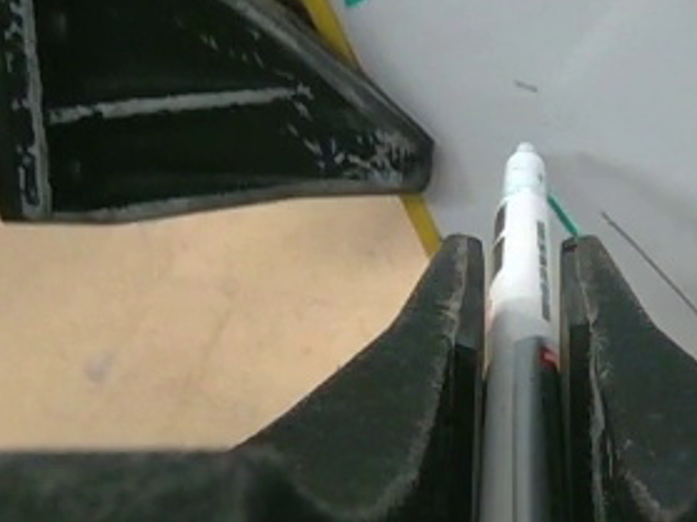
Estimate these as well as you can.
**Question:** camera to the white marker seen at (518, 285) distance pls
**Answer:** ~136 mm

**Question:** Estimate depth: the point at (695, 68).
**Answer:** ~191 mm

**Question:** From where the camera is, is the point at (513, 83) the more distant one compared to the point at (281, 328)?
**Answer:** no

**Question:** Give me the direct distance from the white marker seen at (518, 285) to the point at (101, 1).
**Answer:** ~114 mm

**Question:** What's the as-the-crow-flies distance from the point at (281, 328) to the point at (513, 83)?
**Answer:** ~203 mm

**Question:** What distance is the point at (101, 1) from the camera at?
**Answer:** ~212 mm

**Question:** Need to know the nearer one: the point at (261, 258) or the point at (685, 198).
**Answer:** the point at (685, 198)

